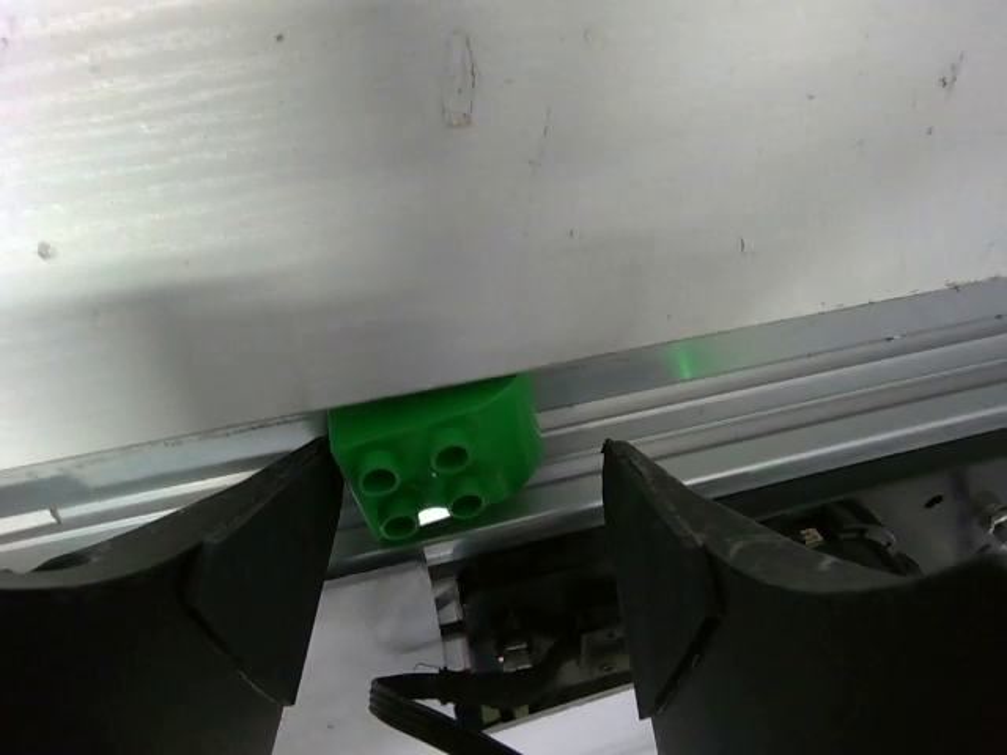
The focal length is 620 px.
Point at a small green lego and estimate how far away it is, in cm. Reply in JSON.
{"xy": [457, 449], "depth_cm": 13.4}
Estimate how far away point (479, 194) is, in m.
0.105
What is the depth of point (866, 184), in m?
0.123
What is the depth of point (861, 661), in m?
0.049
